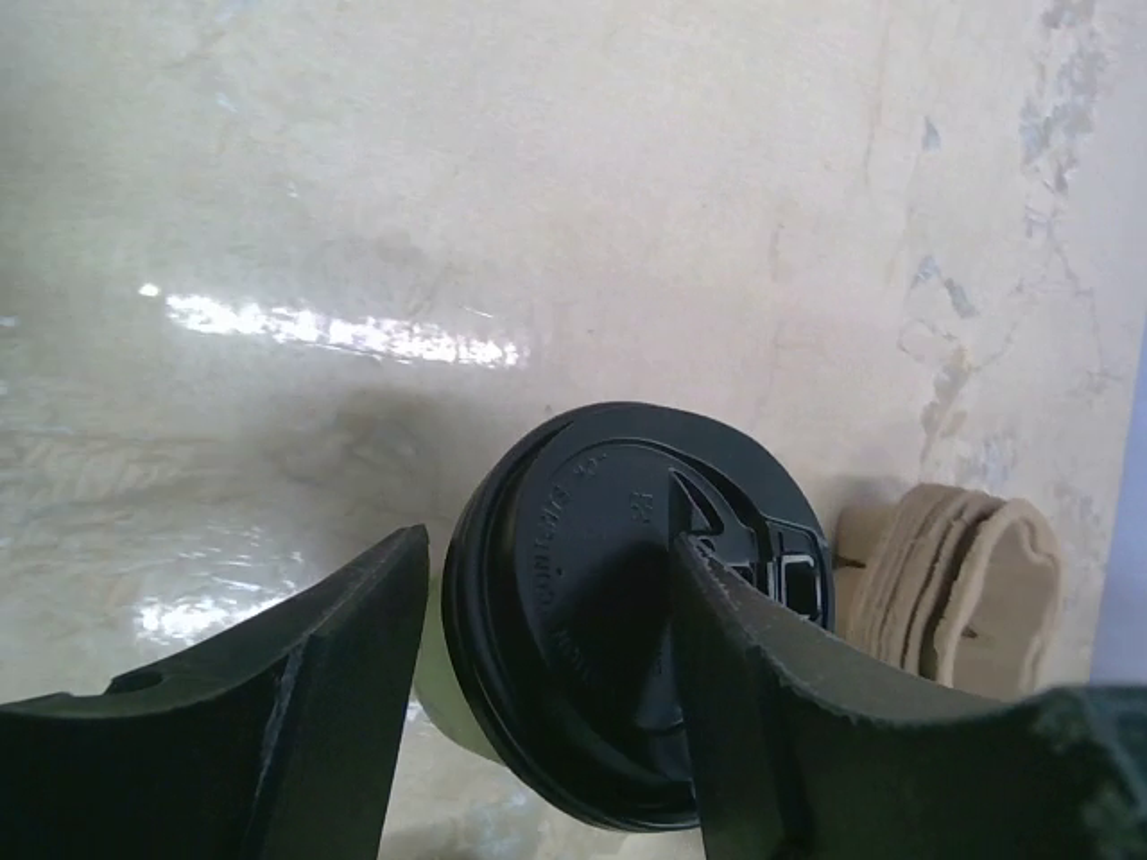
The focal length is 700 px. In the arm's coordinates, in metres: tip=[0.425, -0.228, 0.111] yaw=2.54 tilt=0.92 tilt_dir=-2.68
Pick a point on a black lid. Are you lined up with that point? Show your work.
Black lid: at (556, 590)
Spot straight below the gripper: (546, 550)
Offset right in the image ≈ -0.005 m
Offset up in the image ≈ -0.005 m
Image right, in the arm's axes = (cos(yaw), sin(yaw)) = (cos(2.54), sin(2.54)) = (-0.824, 0.566)
Image up, in the arm's axes = (-sin(yaw), cos(yaw)) = (-0.566, -0.824)
Move = offset right × image right + offset up × image up = -0.005 × (-0.824, 0.566) + (-0.005) × (-0.566, -0.824) = (0.007, 0.001) m
Target = tip + move = (0.425, -0.228) + (0.007, 0.001) = (0.432, -0.227) m
Length of the move = √(0.007² + 0.001²) = 0.007 m
Lined up (within 0.02 m)? 0.007 < 0.02, so yes
